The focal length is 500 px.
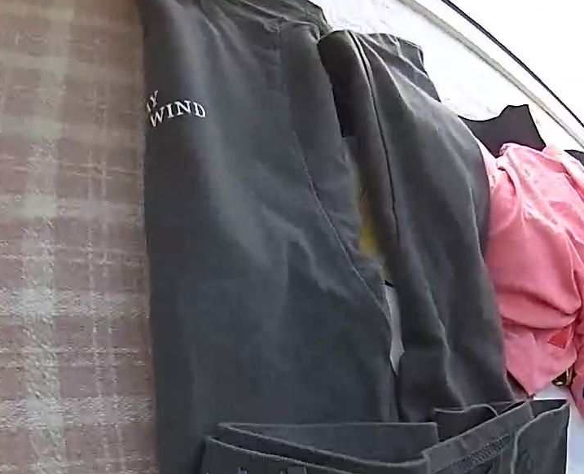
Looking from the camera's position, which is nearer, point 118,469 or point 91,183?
point 118,469

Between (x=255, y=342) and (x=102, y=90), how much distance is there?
5.06 inches

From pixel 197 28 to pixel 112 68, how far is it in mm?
46

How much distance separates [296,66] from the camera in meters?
0.262

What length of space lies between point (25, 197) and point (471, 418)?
215mm

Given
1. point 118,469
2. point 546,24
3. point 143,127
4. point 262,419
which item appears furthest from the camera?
point 546,24

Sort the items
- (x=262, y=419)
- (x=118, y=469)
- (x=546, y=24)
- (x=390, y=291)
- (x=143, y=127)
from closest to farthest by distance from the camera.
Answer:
(x=118, y=469)
(x=262, y=419)
(x=143, y=127)
(x=390, y=291)
(x=546, y=24)

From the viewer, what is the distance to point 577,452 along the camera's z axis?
0.341 metres

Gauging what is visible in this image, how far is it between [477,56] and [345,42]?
1.364 ft

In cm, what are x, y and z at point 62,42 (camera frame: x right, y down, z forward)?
(-10.2, -9.5, 20.3)

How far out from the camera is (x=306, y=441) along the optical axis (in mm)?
173

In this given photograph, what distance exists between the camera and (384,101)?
0.289 m

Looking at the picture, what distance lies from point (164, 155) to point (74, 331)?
0.079m

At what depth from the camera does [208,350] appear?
0.169 metres

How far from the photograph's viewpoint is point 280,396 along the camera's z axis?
180 mm

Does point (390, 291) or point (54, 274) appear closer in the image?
point (54, 274)

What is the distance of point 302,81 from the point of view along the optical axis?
0.853 feet

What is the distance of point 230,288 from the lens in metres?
0.181

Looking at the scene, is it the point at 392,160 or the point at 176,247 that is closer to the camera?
the point at 176,247

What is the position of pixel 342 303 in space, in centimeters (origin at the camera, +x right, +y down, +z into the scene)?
(2.1, 2.8, 20.8)

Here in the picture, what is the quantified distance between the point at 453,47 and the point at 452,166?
345 millimetres

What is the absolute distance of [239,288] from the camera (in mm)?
183

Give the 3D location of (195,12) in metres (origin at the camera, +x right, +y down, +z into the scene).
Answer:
(-0.047, -0.118, 0.238)
